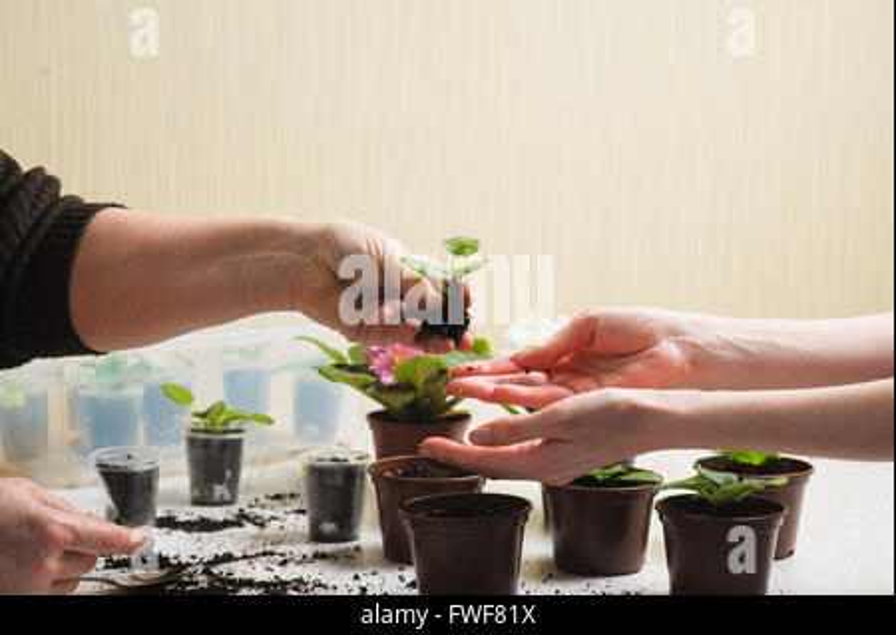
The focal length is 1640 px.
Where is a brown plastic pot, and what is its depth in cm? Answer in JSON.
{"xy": [466, 542], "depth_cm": 116.5}
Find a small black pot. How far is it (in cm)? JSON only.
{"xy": [335, 492], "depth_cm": 134.7}
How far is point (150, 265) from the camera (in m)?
1.27
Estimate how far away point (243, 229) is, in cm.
127.5
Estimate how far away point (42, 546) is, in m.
1.11
